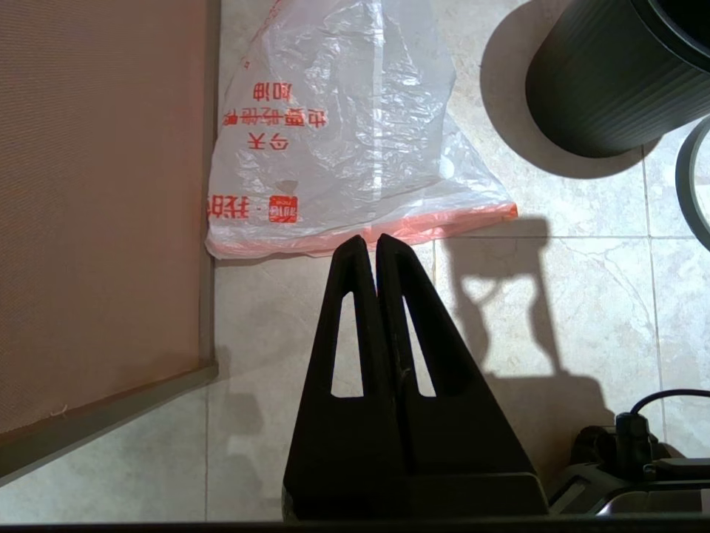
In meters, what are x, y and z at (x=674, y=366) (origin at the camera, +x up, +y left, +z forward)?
(-0.136, -0.435, 0.683)

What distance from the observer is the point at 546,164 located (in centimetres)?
70.7

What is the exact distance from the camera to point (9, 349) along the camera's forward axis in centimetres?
23.8

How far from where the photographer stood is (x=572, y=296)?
0.69 m

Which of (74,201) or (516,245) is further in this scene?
(516,245)

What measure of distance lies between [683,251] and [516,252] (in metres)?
0.24

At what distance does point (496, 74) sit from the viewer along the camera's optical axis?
72.0 centimetres

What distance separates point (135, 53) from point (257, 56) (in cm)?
18.3

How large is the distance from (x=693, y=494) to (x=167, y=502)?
572 mm

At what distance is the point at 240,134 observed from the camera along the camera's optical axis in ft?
1.88

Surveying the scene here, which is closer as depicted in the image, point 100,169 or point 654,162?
point 100,169

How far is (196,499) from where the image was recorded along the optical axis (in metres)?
0.61

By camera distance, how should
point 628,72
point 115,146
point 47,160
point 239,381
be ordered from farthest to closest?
1. point 239,381
2. point 628,72
3. point 115,146
4. point 47,160

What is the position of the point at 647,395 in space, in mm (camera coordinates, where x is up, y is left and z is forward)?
(-175, -394, 675)

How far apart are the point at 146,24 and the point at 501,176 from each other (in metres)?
0.49

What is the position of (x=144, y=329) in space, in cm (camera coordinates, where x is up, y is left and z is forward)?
(-5.5, 18.6, 41.6)

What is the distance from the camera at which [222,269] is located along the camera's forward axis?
65.5 centimetres

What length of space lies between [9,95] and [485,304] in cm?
57.9

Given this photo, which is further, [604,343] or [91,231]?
[604,343]

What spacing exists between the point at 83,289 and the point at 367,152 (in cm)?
36.6

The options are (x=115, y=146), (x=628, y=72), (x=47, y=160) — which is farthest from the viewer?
(x=628, y=72)

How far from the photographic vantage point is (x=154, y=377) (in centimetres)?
43.9

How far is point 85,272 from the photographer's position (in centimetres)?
31.7
